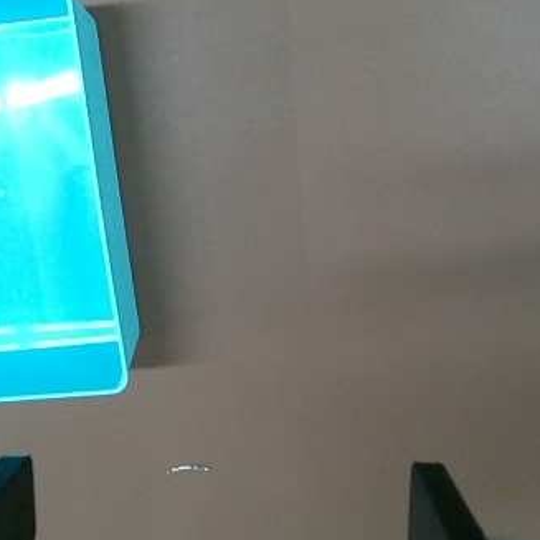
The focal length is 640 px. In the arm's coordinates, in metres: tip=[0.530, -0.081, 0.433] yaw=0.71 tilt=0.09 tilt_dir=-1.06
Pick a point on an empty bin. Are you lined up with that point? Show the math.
Empty bin: at (108, 194)
Spot straight below the gripper: (260, 241)
Error right in the image ≈ -0.127 m
Error up in the image ≈ 0.051 m
Image right, in the arm's axes = (cos(yaw), sin(yaw)) = (cos(0.71), sin(0.71)) = (0.758, 0.652)
Image up, in the arm's axes = (-sin(yaw), cos(yaw)) = (-0.652, 0.758)
Move = error right · image right + error up · image up = -0.127 · (0.758, 0.652) + 0.051 · (-0.652, 0.758) = (-0.130, -0.044) m
New position = tip + move = (0.530, -0.081) + (-0.130, -0.044) = (0.400, -0.125) m
Distance to move = √((-0.130)² + (-0.044)²) = 0.137 m
Lined up (within 0.02 m)? 0.137 ≥ 0.02, so no
